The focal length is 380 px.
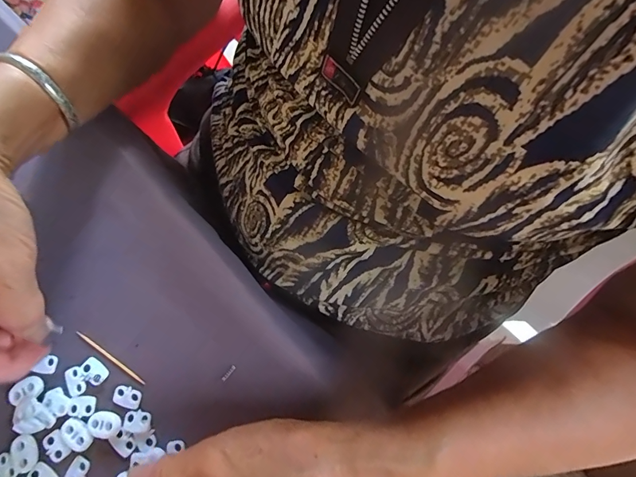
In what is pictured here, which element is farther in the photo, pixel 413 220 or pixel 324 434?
pixel 413 220

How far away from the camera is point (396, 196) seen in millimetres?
213

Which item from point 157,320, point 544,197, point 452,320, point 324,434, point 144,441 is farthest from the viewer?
point 452,320

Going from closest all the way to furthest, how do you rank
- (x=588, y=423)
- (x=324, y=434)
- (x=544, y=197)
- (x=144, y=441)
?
1. (x=544, y=197)
2. (x=324, y=434)
3. (x=588, y=423)
4. (x=144, y=441)

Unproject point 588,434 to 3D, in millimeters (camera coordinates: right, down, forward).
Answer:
(140, 102, 210)

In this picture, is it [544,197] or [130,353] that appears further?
[130,353]

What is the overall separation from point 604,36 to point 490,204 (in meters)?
0.074

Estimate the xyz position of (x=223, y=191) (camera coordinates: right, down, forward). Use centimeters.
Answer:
(-8.1, -4.0, 31.5)

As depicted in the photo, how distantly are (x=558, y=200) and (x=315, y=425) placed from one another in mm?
150

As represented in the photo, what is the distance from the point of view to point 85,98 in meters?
0.249

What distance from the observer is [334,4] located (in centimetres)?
16.9

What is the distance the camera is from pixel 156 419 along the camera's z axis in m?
0.240

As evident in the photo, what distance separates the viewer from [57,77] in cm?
22.7

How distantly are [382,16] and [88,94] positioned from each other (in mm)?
210

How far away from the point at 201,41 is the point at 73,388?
0.309 m

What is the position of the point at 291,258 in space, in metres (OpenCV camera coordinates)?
(-0.021, 0.015, 0.281)

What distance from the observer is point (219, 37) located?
1.166 feet

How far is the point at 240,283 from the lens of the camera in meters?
0.292

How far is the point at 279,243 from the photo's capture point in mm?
281

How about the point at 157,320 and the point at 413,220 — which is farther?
the point at 157,320

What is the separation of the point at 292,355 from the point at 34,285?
0.556ft

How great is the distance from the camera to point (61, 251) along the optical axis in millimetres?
257

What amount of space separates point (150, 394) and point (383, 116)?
0.225 meters
